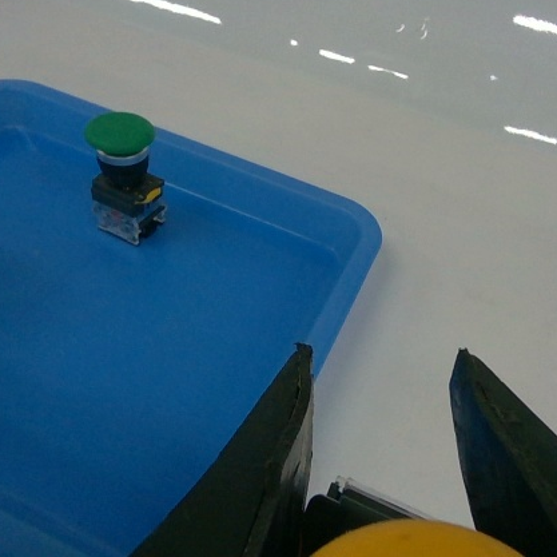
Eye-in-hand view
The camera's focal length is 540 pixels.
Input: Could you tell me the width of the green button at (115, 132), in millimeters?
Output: 37 mm.
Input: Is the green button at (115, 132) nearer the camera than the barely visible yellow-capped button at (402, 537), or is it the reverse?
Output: The barely visible yellow-capped button.
